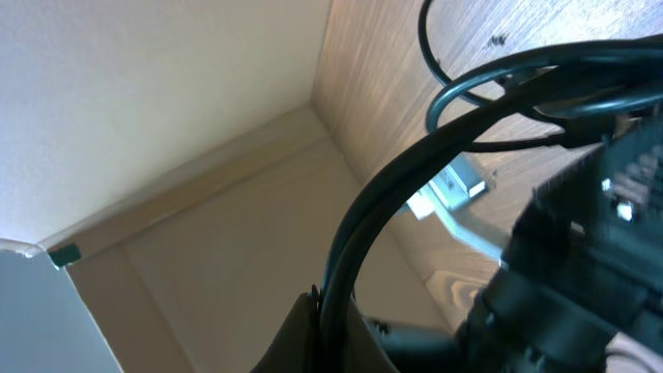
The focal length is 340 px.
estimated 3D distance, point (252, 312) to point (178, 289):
0.188 m
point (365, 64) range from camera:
0.605 m
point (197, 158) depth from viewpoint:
0.857 m
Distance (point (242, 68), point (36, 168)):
0.392 m
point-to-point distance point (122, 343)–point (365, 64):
0.826 m
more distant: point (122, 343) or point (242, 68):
point (122, 343)
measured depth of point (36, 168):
0.567 m
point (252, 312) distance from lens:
0.835 m
